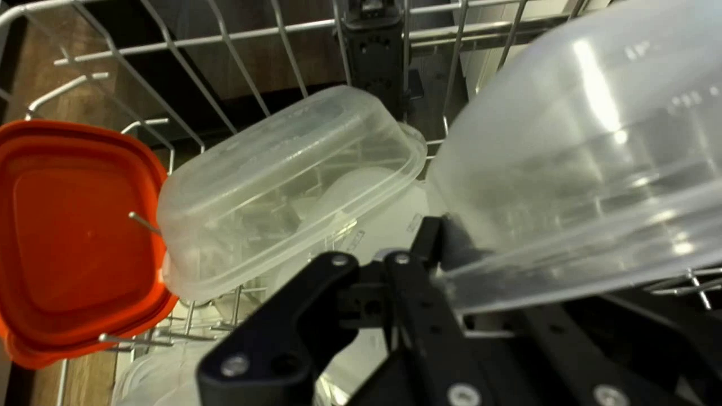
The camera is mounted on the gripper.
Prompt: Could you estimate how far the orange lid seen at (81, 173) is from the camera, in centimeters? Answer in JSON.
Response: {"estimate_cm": 31.6}

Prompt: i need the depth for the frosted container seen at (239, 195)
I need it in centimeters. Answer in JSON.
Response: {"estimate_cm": 26.0}

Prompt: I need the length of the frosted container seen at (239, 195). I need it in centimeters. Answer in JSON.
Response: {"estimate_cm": 17.7}

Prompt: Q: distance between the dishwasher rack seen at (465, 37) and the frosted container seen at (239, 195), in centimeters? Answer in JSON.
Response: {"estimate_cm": 21.8}

